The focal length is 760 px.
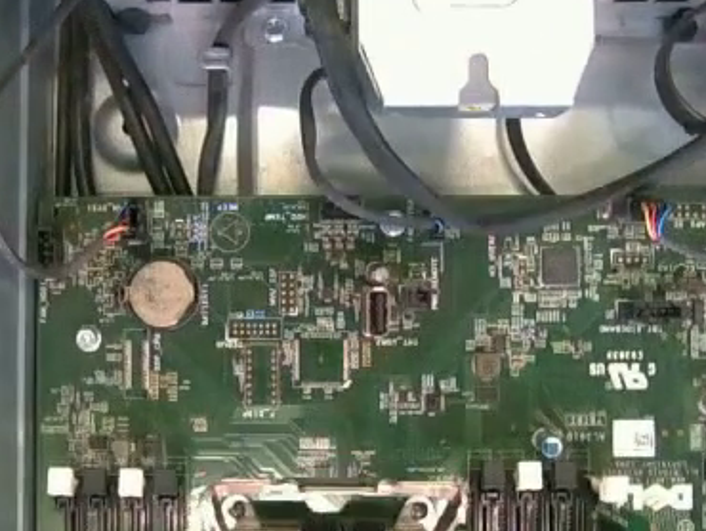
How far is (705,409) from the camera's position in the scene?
24.0 centimetres

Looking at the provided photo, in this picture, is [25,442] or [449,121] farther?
[449,121]

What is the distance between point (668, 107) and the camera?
23.0cm

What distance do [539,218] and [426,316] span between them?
0.04 m

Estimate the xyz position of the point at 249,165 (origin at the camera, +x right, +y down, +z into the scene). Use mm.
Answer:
(-34, -33, 247)

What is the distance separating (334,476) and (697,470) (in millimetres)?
112

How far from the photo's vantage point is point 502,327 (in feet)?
0.78

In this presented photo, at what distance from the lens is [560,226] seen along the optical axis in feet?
0.79

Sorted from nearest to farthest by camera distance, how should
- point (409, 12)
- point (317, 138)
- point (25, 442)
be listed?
point (409, 12)
point (25, 442)
point (317, 138)

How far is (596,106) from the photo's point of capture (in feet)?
0.83

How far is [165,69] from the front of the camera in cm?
24.9

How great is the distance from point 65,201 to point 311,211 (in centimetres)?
7.7

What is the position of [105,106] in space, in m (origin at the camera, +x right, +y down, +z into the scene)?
(-0.082, -0.053, 0.245)

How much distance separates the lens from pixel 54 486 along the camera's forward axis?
8.28 inches

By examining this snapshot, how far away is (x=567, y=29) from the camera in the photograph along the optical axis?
15.7 cm

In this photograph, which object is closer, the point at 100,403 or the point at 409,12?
the point at 409,12

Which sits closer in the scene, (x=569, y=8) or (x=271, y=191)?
(x=569, y=8)

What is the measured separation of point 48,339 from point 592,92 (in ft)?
0.63

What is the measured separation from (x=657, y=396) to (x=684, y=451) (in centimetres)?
1.9

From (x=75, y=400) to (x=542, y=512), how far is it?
5.77 inches

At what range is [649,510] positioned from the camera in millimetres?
240

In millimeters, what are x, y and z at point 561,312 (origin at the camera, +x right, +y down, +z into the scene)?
(64, 14, 239)

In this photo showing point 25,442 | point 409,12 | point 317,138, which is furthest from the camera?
point 317,138
